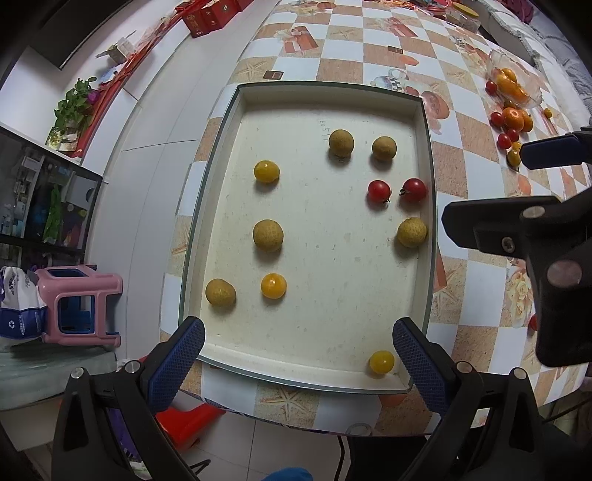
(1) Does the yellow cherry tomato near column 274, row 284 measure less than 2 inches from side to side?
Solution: yes
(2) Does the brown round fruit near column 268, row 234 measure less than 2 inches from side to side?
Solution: yes
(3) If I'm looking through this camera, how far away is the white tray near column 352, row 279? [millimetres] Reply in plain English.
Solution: From where the picture was taken, the white tray near column 352, row 279 is about 197 millimetres away.
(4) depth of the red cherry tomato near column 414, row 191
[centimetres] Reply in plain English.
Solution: The red cherry tomato near column 414, row 191 lies at roughly 18.2 centimetres from the camera.
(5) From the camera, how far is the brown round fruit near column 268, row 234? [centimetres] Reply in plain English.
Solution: Looking through the camera, the brown round fruit near column 268, row 234 is about 18.6 centimetres away.
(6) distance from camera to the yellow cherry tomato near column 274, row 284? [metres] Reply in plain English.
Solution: The estimated depth of the yellow cherry tomato near column 274, row 284 from the camera is 0.188 metres.
